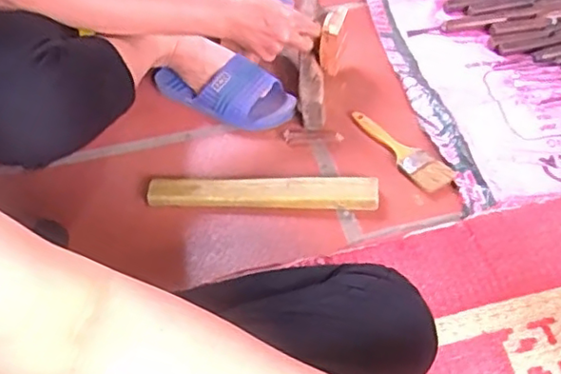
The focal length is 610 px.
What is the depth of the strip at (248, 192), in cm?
77.0
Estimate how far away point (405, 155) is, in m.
0.818
